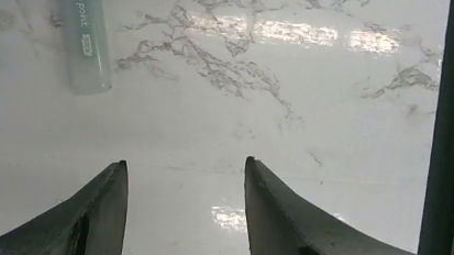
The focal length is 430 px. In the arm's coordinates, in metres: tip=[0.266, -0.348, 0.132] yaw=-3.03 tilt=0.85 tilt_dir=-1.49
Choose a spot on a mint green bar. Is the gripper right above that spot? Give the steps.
Mint green bar: pixel (81, 3)
Going straight down, the gripper lands at: (181, 139)
Offset right in the image ≈ -0.057 m
Offset up in the image ≈ 0.080 m
Image right, in the arm's axes = (cos(yaw), sin(yaw)) = (cos(-3.03), sin(-3.03)) = (-0.994, -0.111)
Image up, in the arm's axes = (-sin(yaw), cos(yaw)) = (0.111, -0.994)
Move = offset right * image right + offset up * image up = -0.057 * (-0.994, -0.111) + 0.080 * (0.111, -0.994) = (0.066, -0.073) m
Goal = tip + move = (0.266, -0.348) + (0.066, -0.073) = (0.332, -0.421) m
Length of the move = sqrt(0.066^2 + (-0.073)^2) = 0.098 m
Lined up (within 0.02 m)? 0.098 >= 0.02, so no
